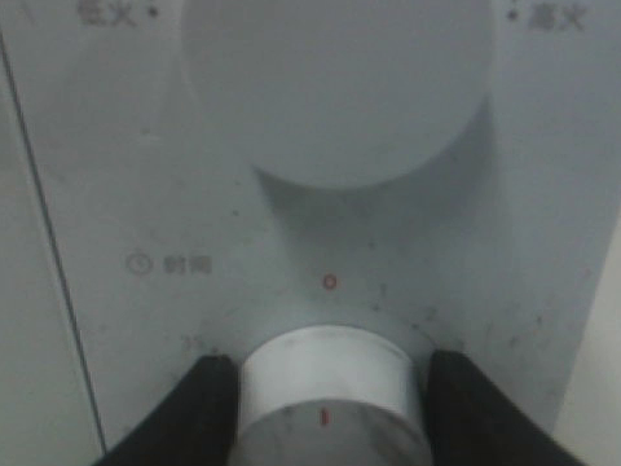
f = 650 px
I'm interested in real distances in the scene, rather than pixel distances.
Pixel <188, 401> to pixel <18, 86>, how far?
Approx. 0.052 meters
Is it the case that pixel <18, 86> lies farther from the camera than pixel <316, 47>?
Yes
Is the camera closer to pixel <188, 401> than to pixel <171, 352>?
Yes
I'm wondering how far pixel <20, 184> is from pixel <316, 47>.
Approx. 0.057 meters
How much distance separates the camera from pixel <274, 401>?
Approx. 0.108 meters
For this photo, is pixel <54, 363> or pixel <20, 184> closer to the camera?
Pixel <20, 184>
